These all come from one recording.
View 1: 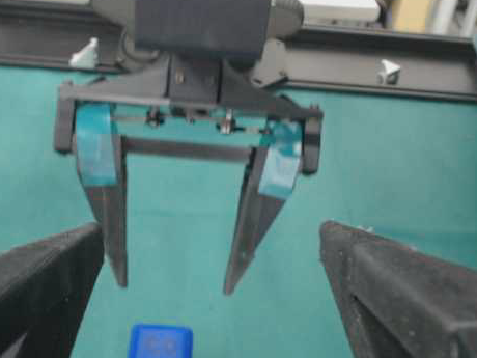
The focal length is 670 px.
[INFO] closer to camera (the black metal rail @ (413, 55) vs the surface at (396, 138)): The surface at (396, 138)
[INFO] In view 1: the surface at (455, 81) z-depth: 81.2 cm
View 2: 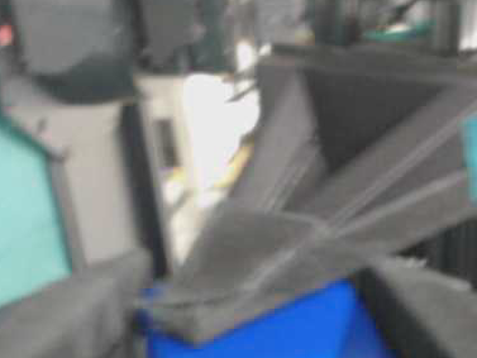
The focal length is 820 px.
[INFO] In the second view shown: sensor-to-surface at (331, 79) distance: 18.7 cm
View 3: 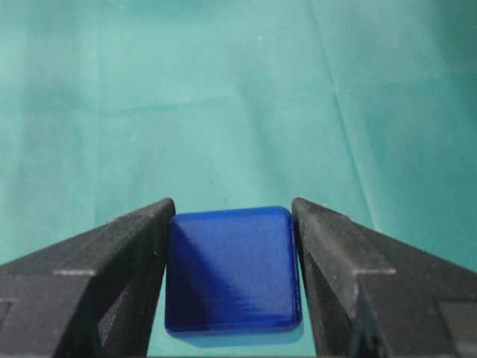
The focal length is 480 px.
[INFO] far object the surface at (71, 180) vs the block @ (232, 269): The surface at (71, 180)
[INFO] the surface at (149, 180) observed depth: 43.4 cm
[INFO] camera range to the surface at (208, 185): 43.5 cm
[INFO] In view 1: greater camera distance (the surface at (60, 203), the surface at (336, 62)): The surface at (336, 62)
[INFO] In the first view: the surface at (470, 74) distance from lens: 83.2 cm
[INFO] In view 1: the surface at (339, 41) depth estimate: 84.7 cm
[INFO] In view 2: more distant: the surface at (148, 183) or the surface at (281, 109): The surface at (148, 183)
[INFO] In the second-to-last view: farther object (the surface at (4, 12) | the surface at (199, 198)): The surface at (199, 198)
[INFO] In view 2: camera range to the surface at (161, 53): 54.3 cm
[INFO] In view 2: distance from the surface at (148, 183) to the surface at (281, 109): 53.8 cm
